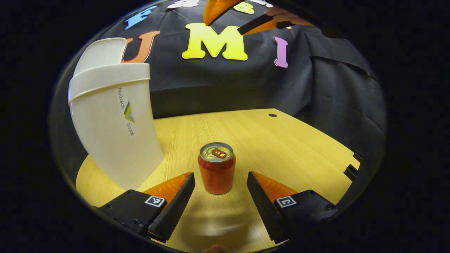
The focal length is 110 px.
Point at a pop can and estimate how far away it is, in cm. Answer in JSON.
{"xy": [217, 168], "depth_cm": 13.9}
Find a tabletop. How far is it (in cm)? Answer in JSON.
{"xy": [281, 140], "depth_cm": 36.9}
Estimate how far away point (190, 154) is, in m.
0.293
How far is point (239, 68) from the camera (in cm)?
48.2
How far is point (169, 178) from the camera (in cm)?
20.7
